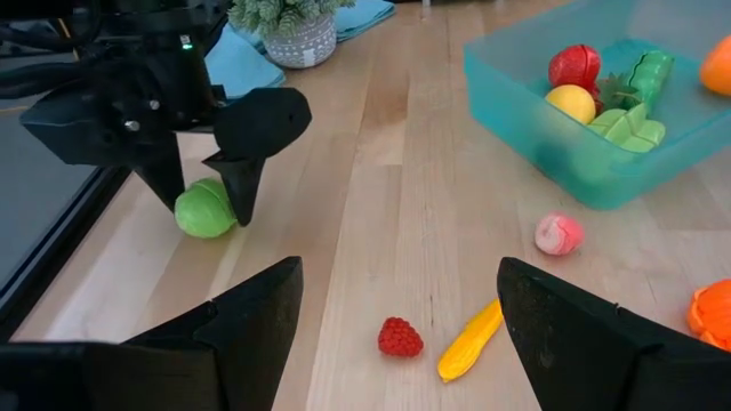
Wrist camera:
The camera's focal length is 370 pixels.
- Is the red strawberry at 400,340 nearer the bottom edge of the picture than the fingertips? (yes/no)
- yes
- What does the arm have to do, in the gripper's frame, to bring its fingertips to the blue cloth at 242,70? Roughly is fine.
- 0.17 m left, then 0.06 m up, then 0.40 m forward
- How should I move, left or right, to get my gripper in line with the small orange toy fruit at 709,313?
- right
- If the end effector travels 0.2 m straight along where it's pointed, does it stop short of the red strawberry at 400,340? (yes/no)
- no
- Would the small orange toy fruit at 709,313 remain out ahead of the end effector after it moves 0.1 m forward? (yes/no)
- no
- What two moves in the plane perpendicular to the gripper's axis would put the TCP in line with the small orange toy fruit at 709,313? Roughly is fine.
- 0.18 m right, then 0.07 m down
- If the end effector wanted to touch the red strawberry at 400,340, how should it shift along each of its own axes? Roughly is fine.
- 0.01 m right, then 0.09 m down, then 0.08 m forward
